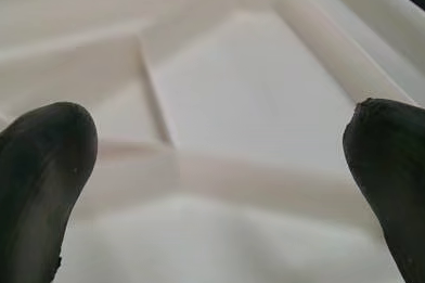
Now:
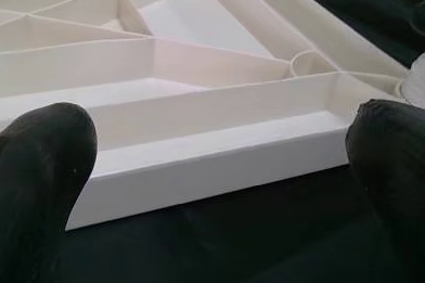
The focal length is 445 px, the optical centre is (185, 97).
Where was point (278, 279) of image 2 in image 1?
out of view
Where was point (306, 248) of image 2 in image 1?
out of view
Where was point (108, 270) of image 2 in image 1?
out of view
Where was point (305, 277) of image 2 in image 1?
out of view
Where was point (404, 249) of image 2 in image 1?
on the gripper
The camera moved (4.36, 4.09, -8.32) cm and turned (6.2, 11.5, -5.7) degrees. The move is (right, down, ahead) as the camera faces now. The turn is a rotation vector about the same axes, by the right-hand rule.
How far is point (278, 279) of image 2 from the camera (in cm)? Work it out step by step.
In image 1: out of view, so can't triangulate
Depth ≈ 21.9 cm
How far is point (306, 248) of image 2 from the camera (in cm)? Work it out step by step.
In image 1: out of view, so can't triangulate
Depth ≈ 23.4 cm
